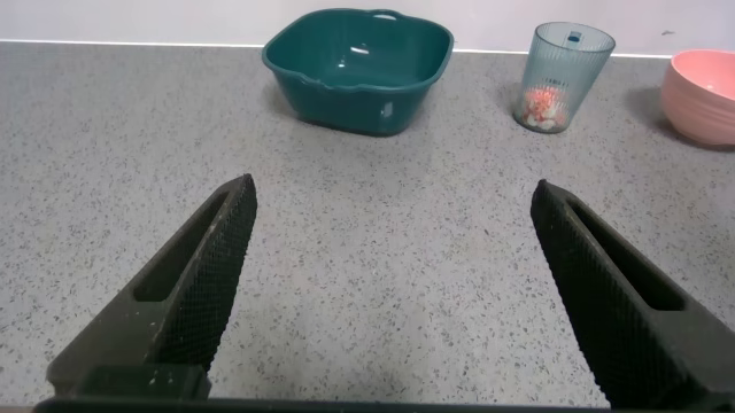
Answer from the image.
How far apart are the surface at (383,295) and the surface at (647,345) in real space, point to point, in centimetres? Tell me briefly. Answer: 23.5 centimeters
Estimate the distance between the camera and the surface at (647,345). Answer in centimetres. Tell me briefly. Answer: 7.1 centimeters or so.
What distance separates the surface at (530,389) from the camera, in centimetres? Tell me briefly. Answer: Roughly 25.0 centimeters from the viewpoint.
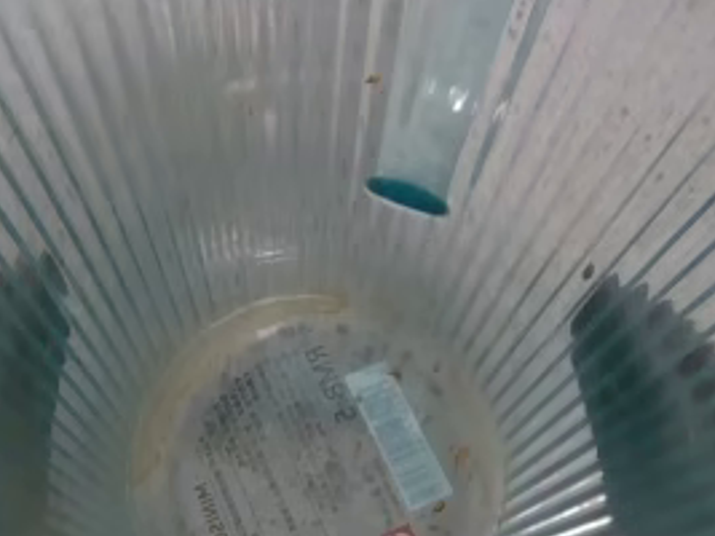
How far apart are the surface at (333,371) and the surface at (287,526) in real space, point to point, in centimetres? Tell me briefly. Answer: 2.9 centimeters
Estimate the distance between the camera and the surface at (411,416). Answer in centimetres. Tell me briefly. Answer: 15.8 centimeters or so.
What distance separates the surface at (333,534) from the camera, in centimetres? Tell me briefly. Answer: Roughly 15.2 centimeters from the viewpoint.
